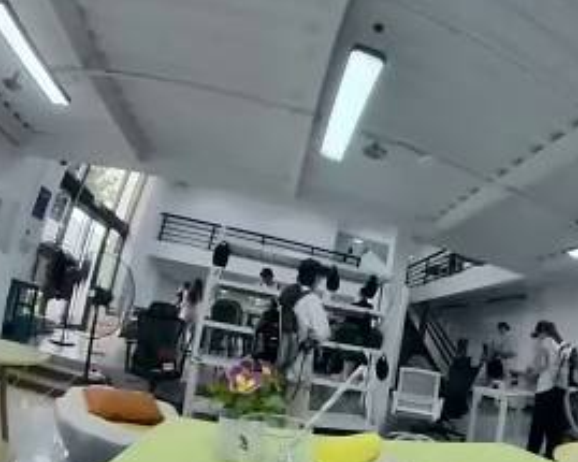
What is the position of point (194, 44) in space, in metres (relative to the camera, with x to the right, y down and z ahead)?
(-0.761, -1.413, 2.508)

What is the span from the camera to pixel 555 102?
71.92 inches

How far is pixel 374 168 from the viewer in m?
3.462

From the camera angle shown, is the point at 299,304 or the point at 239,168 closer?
the point at 299,304

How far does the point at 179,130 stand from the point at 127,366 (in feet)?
8.133

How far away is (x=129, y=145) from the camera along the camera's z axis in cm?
381.3

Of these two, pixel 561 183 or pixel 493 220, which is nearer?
pixel 561 183

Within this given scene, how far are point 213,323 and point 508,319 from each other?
436.5 centimetres

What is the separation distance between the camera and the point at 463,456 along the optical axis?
465mm

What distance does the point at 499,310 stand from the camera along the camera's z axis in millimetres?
4401

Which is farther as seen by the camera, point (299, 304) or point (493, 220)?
point (493, 220)

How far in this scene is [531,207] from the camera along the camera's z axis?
302.0 centimetres

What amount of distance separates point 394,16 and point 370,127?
1.128 metres

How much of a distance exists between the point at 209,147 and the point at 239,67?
1371 mm

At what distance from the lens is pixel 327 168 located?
12.255ft

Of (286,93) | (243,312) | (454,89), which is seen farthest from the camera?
(243,312)

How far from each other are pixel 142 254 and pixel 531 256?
6983 mm

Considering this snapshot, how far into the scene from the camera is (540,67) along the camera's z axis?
1.678m

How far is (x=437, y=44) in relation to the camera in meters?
1.898

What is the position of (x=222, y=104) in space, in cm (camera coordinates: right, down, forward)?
(-63.4, -116.2, 314.1)

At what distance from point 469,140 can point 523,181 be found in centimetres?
65.7

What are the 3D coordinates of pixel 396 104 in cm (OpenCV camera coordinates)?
(79.7, -104.7, 253.0)

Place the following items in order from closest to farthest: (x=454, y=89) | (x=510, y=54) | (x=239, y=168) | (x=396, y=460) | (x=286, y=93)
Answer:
(x=396, y=460)
(x=510, y=54)
(x=454, y=89)
(x=286, y=93)
(x=239, y=168)
